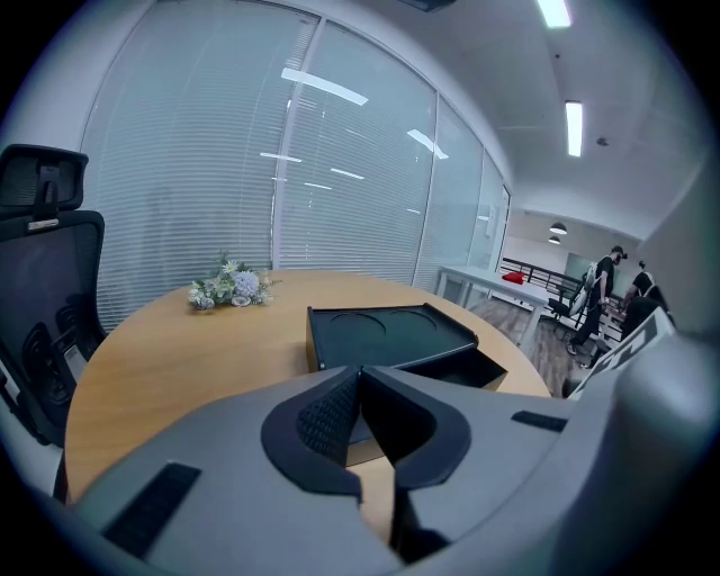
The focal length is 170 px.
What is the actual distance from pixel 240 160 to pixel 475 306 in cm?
332.1

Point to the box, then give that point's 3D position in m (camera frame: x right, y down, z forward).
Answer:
(377,330), at (0.027, 0.062, 0.233)

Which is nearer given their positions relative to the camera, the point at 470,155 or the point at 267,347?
the point at 267,347

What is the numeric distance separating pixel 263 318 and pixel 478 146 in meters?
2.586

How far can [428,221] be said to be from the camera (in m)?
1.254

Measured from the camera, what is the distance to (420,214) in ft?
3.875

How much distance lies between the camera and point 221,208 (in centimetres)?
55.6

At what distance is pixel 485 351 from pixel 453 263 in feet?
5.463

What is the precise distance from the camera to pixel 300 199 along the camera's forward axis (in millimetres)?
727

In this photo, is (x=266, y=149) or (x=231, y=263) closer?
(x=231, y=263)

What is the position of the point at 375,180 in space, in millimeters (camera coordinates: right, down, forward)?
(100, -617, 898)

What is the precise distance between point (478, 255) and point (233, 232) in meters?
2.691

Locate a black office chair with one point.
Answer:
(34,314)

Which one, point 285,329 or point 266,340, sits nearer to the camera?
point 266,340

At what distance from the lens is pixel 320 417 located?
2.58 inches

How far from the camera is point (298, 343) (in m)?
0.276

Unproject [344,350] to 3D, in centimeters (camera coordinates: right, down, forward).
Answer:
(-1.5, 7.2, 18.3)

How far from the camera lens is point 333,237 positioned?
0.882 meters

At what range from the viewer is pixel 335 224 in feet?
2.836
